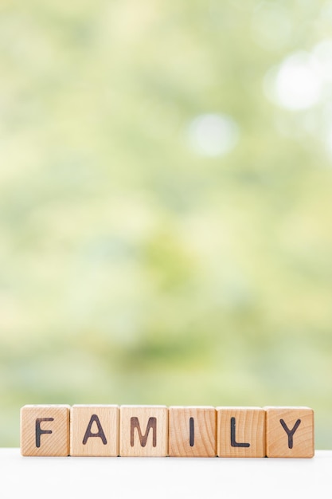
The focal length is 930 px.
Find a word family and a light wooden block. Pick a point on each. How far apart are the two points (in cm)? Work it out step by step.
Word family: pixel (166, 431), depth ≈ 57.0 cm
Light wooden block: pixel (44, 430), depth ≈ 57.0 cm
Difference across the image ≈ 7.5 cm
Depth difference = 57.0 − 57.0 = 0.0 cm
Total distance = √(difference across the image² + depth difference²) = √(7.5² + 0.0²) = 7.5 cm
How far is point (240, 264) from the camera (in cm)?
68.0
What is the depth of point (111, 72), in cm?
69.2
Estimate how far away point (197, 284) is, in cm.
67.9
